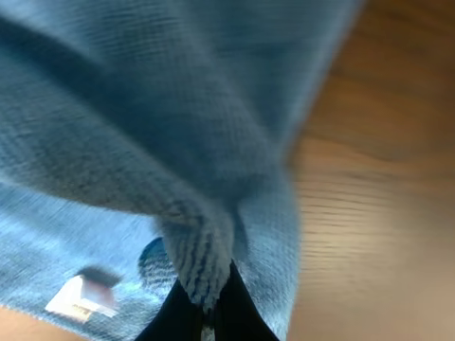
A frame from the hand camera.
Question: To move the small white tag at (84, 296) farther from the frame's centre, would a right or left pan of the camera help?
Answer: Right

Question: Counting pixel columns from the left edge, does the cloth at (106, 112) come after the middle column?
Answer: No

